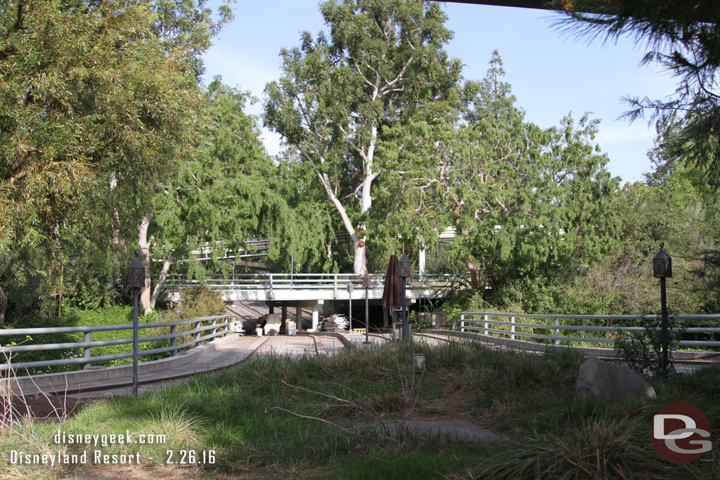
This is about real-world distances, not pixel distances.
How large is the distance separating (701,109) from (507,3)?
277 centimetres

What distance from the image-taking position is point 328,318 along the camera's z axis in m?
39.3

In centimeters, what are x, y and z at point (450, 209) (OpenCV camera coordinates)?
(470, -157, 3062)

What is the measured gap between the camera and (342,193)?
45.4 m

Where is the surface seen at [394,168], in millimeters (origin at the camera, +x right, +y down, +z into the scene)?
(1879, -3873, 31812)

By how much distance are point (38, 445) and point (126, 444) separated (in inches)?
32.1

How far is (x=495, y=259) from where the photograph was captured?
30.2m

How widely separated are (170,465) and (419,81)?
120 feet

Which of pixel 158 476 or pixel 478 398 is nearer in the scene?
pixel 158 476

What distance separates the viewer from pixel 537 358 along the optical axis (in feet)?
34.6

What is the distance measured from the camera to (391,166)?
31.8 m

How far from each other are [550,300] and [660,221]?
7558 mm

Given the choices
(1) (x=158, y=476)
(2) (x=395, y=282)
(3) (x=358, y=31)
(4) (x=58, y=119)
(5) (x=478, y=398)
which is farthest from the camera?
(3) (x=358, y=31)

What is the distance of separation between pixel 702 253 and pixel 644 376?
2.47 metres

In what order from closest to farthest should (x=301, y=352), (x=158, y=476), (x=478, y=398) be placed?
(x=158, y=476), (x=478, y=398), (x=301, y=352)

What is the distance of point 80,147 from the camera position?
38.2 feet

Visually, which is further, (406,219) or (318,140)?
(318,140)

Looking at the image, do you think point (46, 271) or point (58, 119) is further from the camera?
point (46, 271)

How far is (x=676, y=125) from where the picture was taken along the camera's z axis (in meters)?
6.82

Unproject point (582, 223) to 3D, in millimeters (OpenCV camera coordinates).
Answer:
(10518, -798, 27844)

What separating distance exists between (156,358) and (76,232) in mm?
9373

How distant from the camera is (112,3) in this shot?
12.9m

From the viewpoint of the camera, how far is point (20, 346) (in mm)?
9141
